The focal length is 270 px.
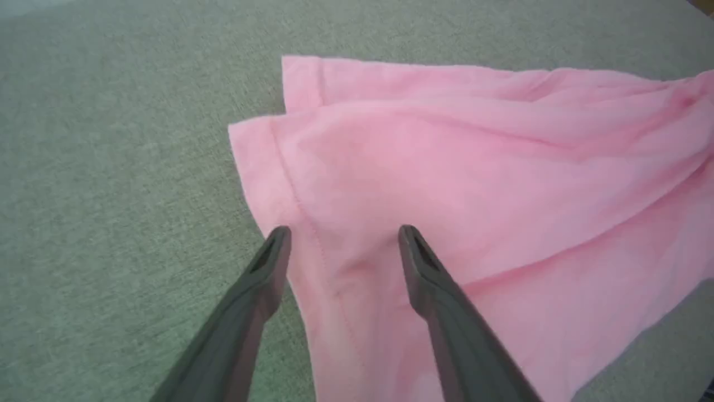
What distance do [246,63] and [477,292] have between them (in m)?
0.179

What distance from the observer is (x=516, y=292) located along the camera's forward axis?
0.404ft

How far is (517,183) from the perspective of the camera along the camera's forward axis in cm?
13.5

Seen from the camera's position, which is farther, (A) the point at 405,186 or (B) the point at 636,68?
(B) the point at 636,68

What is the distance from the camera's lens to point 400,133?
0.450 feet

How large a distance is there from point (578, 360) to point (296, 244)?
0.138 m

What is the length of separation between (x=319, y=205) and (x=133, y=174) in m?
0.092

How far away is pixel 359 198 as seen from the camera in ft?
0.415

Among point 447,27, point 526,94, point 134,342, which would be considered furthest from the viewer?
point 447,27

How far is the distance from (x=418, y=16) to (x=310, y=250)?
7.76 inches

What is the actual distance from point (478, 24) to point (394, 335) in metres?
0.231

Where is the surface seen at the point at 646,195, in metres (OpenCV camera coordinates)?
(0.160, 0.000, 0.142)

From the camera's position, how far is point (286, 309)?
0.115m

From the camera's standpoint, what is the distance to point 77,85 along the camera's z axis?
5.96 inches

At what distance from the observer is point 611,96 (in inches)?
6.56

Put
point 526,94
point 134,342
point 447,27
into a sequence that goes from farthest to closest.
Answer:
point 447,27, point 526,94, point 134,342

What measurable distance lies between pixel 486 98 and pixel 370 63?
0.069 metres

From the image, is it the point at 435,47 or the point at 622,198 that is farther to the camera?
the point at 435,47

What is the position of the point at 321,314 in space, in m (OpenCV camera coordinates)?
(-0.013, 0.049, 0.111)

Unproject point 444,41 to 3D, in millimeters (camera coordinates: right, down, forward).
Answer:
(66, -111, 197)

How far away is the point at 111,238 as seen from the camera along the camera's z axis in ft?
0.381

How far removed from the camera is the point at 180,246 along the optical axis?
0.388ft

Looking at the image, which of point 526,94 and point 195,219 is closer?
point 195,219
